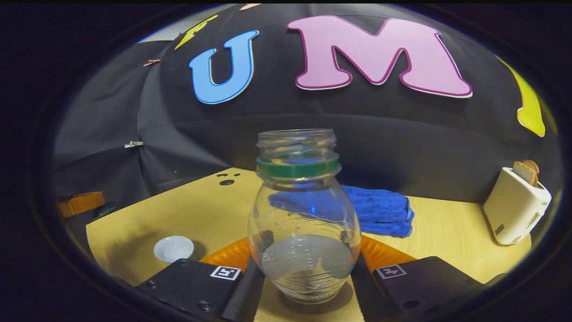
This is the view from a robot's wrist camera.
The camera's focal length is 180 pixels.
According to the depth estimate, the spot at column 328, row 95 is 41.6 cm from the camera.
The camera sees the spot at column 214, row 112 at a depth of 60.6 cm.
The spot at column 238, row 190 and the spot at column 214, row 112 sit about 34.3 cm from each other.
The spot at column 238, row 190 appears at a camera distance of 55.5 cm.
